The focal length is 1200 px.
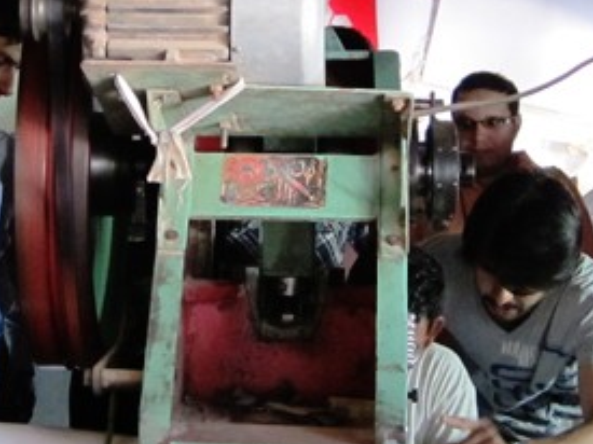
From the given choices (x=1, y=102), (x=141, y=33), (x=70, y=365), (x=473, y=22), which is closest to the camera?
(x=141, y=33)

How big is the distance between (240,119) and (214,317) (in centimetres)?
29

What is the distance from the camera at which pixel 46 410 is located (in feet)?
13.0

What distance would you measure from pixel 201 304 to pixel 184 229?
215 millimetres

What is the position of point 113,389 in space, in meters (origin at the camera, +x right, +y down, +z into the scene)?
(-0.22, 0.20, 1.46)

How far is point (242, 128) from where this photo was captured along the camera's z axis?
1462 millimetres

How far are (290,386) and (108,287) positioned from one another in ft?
1.04

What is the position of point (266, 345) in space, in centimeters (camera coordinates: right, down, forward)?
(-4, 16, 157)

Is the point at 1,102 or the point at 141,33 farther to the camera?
the point at 1,102

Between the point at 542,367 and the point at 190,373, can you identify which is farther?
the point at 542,367

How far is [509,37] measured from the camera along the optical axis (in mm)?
5083

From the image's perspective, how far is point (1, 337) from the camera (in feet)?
8.54

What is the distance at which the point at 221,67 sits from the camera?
52.5 inches

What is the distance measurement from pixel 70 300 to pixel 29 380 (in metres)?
1.30

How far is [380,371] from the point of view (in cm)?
133

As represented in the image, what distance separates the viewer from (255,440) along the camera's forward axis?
1278 mm

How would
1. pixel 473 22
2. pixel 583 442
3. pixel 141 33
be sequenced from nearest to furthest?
pixel 141 33 < pixel 583 442 < pixel 473 22

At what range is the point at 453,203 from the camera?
58.5 inches

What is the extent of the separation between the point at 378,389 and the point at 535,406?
1.15m

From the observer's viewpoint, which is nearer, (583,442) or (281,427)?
(281,427)

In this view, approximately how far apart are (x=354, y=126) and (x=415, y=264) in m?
0.70

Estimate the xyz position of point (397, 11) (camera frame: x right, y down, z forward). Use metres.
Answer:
(0.44, -0.90, 5.13)

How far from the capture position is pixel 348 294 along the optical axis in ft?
5.38
